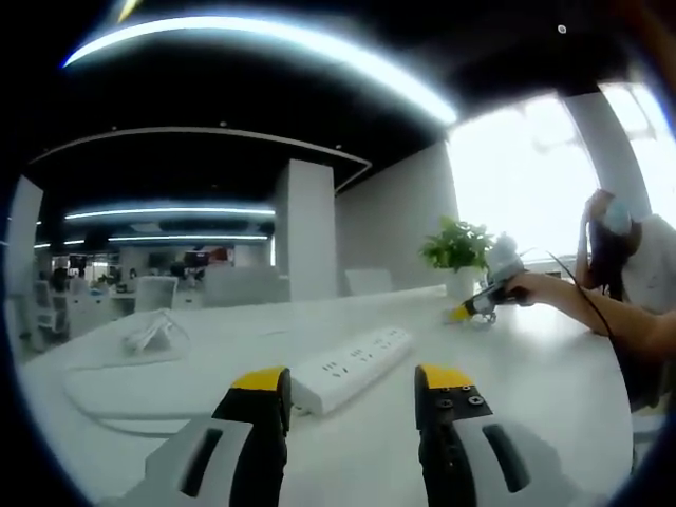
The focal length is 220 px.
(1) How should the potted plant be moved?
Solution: Hold the pot, not the leaves.
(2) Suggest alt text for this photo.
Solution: A gripper with two jaws reaches over a white table in a bright office while a person works nearby.
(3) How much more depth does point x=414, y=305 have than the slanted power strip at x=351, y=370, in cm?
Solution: The depth of point x=414, y=305 minus the depth of the slanted power strip at x=351, y=370 comes out to 58.4 centimeters.
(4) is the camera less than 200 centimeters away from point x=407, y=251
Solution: nope
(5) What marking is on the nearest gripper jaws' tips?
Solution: Yellow tips on black jaws.
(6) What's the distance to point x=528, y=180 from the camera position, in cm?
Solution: By my estimate, point x=528, y=180 is 142.1 centimeters from the camera.
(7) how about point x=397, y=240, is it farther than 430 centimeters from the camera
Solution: nope
